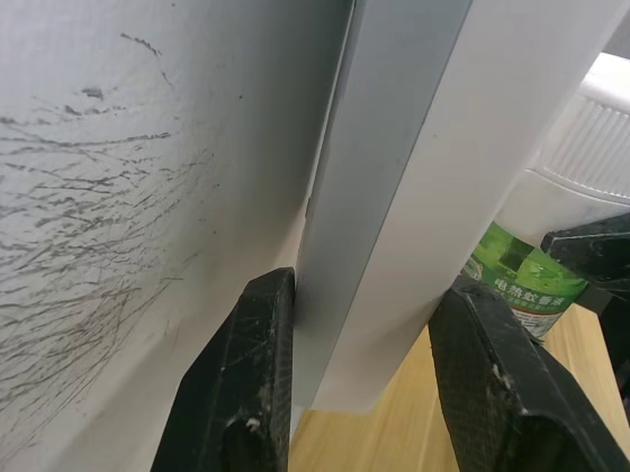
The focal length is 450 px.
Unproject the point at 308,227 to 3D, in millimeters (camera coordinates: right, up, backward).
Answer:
(-1, 2, -80)

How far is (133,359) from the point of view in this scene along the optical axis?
0.10 meters

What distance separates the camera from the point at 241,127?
0.302 feet

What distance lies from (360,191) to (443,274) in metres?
0.02

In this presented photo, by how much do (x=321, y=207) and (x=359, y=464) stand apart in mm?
286

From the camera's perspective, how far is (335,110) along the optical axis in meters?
0.07

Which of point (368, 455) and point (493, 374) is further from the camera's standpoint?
point (368, 455)

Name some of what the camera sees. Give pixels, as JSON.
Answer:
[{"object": "old bottle", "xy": [523, 284]}]

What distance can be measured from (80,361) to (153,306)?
0.02m

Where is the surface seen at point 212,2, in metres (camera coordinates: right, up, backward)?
(-0.016, 0.036, -0.070)

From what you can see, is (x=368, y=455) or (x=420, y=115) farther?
(x=368, y=455)

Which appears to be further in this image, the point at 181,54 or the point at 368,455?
the point at 368,455

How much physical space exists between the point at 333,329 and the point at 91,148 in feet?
0.18

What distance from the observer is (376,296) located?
0.08 m

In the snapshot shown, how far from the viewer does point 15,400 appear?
0.227 ft

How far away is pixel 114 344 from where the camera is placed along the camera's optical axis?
8.7 cm

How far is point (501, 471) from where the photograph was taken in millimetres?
61

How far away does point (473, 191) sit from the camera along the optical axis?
0.07 meters
